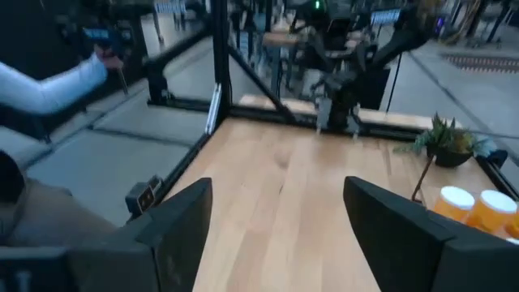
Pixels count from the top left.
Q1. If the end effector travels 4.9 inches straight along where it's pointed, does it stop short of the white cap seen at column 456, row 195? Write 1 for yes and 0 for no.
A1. 1

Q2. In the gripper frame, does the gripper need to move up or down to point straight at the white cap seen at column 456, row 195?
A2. down

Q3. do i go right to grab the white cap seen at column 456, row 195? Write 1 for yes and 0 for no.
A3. 1

